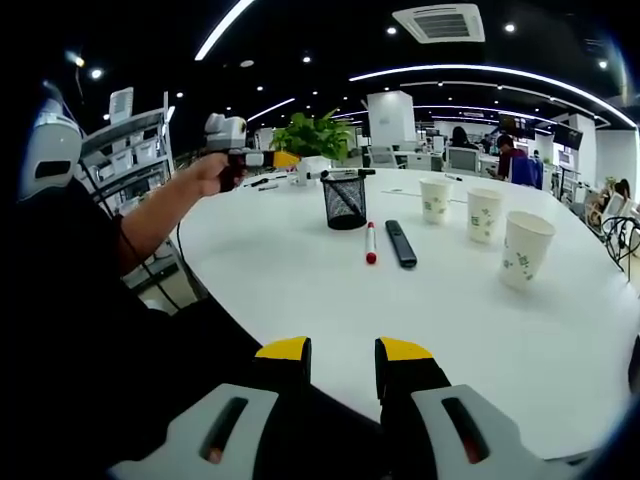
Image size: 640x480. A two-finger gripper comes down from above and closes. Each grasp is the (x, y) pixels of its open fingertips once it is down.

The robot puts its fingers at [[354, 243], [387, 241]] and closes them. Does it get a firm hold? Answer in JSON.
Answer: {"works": true}

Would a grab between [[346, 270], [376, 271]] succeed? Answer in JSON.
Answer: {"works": false, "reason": "misses"}

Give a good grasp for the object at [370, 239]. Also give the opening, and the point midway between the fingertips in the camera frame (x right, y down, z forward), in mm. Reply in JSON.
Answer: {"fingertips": [[360, 242], [381, 241]], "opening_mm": 34, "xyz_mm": [57, -4, 340]}

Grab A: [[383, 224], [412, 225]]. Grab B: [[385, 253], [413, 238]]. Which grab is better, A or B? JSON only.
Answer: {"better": "B", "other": "slips"}

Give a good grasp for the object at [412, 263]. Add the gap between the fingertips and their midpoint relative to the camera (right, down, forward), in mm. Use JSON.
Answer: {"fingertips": [[385, 243], [411, 241]], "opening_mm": 44, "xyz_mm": [100, -4, 328]}

